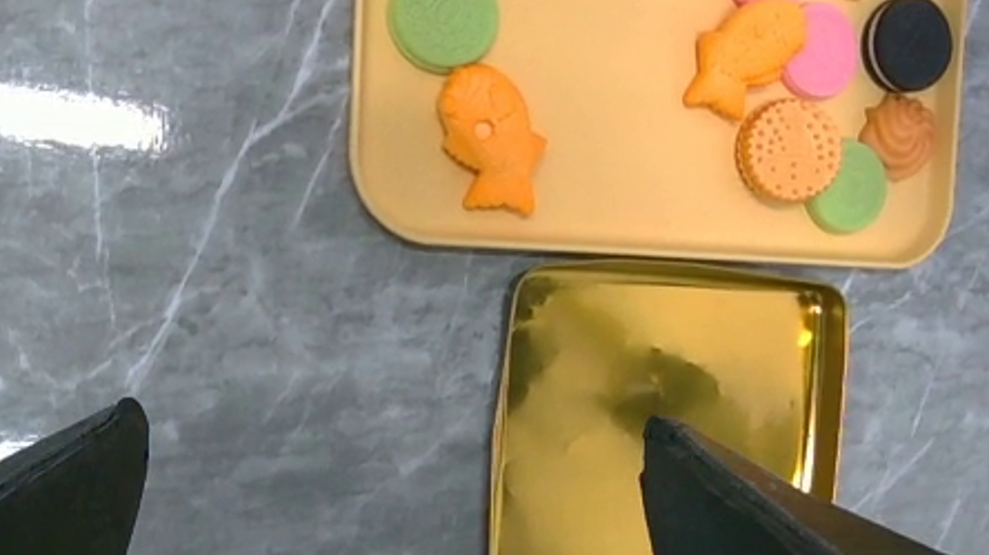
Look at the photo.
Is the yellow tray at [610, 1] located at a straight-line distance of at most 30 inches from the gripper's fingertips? yes
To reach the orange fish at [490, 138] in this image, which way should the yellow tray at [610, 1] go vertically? down
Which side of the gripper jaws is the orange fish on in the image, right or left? right
